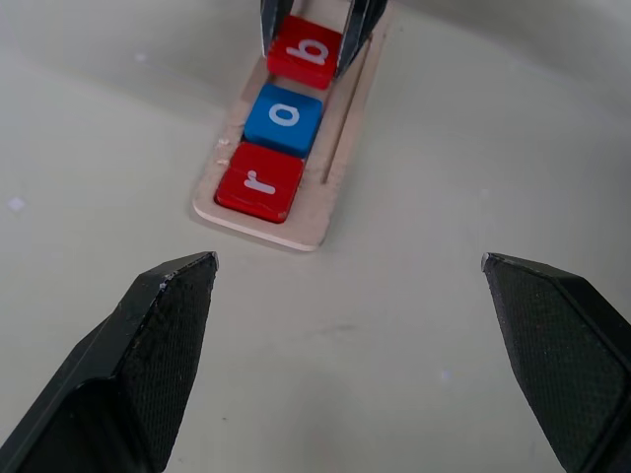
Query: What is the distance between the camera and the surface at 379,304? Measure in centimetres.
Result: around 15.7 cm
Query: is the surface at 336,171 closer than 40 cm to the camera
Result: yes
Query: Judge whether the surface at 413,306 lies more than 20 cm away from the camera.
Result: no
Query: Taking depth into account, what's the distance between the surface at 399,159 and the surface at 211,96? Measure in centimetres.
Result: around 9.5 cm
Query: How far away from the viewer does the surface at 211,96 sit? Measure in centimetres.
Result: around 18.7 cm
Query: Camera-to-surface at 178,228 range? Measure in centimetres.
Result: around 15.8 cm
